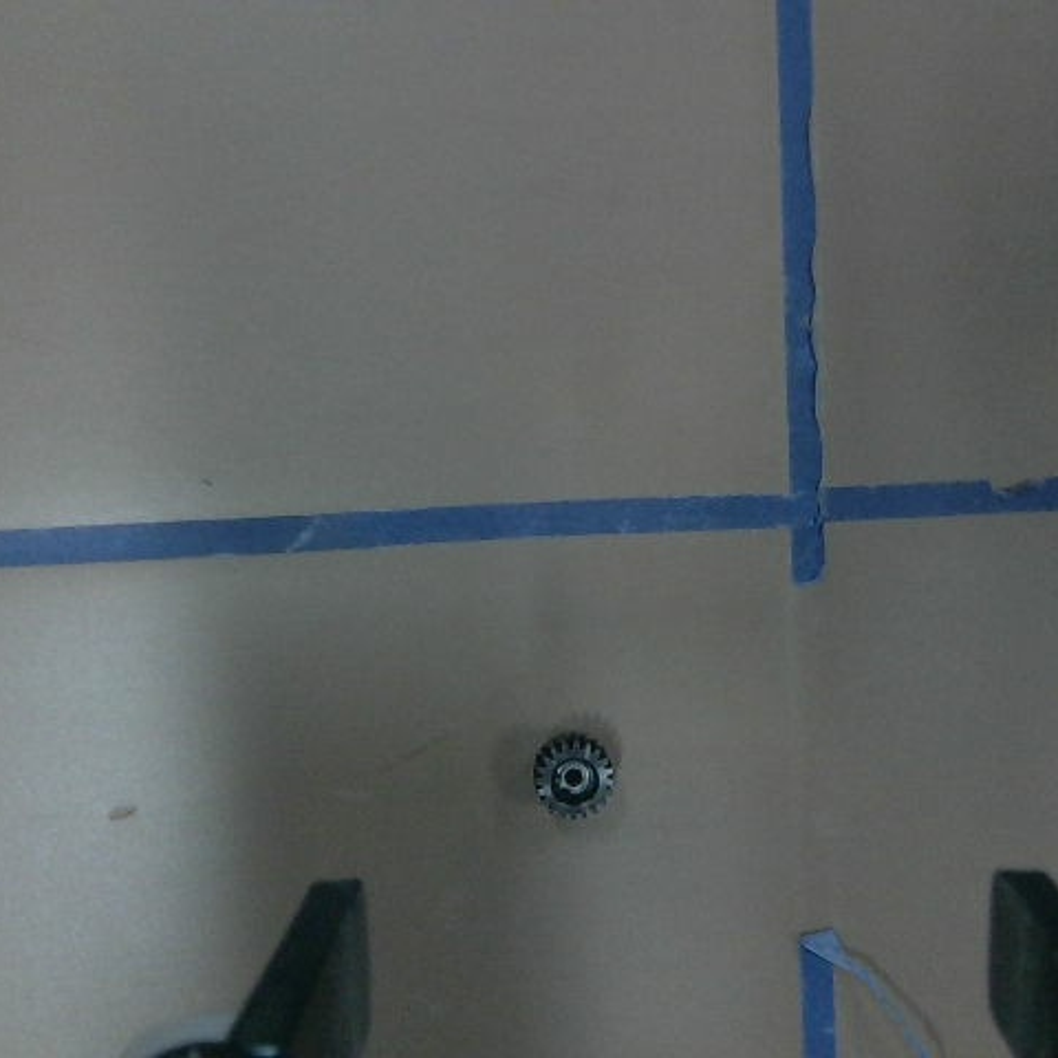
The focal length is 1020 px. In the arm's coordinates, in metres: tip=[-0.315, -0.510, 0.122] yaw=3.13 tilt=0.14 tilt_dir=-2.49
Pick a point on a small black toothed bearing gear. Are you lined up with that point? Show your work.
Small black toothed bearing gear: pixel (574, 772)
Going straight down, the gripper lands at: (591, 727)
Offset right in the picture ≈ -0.006 m
Offset up in the picture ≈ -0.012 m
Picture right, in the arm's axes = (cos(yaw), sin(yaw)) = (cos(3.13), sin(3.13)) = (-1.000, 0.012)
Picture up, in the arm's axes = (-sin(yaw), cos(yaw)) = (-0.012, -1.000)
Move = offset right · picture right + offset up · picture up = -0.006 · (-1.000, 0.012) + (-0.012) · (-0.012, -1.000) = (0.006, 0.012) m
Target = tip + move = (-0.315, -0.510) + (0.006, 0.012) = (-0.309, -0.498) m
Length of the move = √(0.006² + 0.012²) = 0.013 m
Lined up (within 0.02 m)? 0.013 < 0.02, so yes
